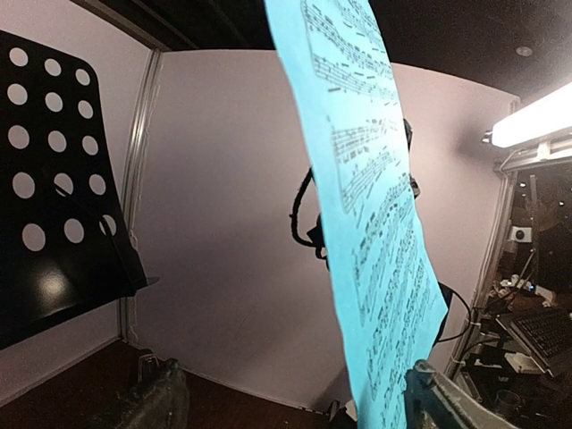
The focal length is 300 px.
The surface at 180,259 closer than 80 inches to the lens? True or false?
True
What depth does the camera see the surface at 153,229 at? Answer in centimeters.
83.7 centimeters
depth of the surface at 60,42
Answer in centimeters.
44.8 centimeters
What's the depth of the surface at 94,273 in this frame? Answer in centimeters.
21.9 centimeters
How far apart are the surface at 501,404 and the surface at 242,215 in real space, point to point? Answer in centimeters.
95.2 centimeters
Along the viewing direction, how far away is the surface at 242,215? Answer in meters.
0.766 meters
